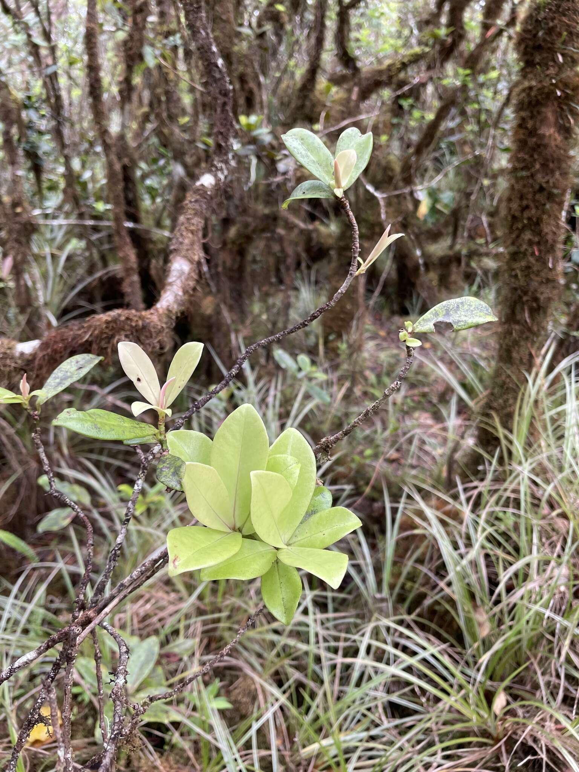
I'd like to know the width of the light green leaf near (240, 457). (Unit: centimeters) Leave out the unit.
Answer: 3.3
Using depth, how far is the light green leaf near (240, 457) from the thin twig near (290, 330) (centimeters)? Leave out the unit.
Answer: 8.6
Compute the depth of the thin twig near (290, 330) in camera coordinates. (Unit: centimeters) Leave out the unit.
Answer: 31.7
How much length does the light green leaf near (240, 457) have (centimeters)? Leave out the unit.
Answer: 7.3
